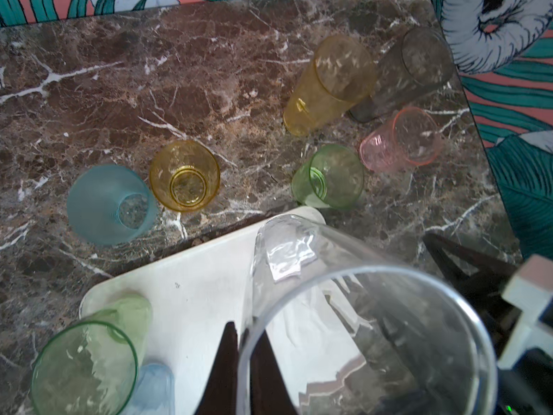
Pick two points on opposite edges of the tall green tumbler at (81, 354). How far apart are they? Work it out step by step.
True size ~ 8.1 cm
Edge pixels: (42, 350), (140, 361)
Size in the image = sqrt((140 - 42)**2 + (361 - 350)**2) = 99 px
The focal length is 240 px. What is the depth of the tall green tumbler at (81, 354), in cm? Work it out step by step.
Depth = focal length * true size / size in the image = 240 * 8.1 / 99 = 19.6 cm
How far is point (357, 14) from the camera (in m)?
0.479
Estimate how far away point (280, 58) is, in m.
0.435
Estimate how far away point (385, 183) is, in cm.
44.5
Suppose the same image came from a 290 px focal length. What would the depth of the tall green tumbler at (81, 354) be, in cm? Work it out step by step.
Depth = focal length * true size / size in the image = 290 * 8.1 / 99 = 23.7 cm
